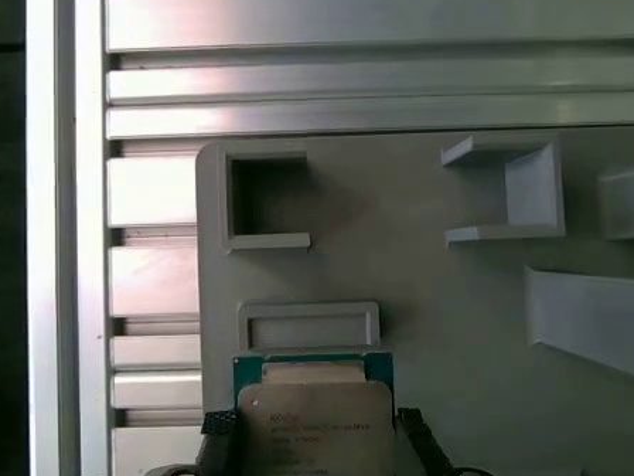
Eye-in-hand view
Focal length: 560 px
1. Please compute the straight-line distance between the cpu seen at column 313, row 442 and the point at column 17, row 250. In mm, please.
Estimated: 1083 mm.
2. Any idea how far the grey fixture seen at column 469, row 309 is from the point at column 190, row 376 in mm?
roughly 125 mm
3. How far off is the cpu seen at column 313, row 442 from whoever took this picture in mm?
The depth is 155 mm.
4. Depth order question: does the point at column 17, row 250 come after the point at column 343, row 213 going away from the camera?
yes
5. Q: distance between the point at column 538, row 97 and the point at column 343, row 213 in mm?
My estimate is 104 mm.
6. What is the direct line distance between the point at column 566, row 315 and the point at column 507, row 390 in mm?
Close to 48 mm.
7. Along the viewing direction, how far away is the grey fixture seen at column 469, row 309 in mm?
Depth: 248 mm.
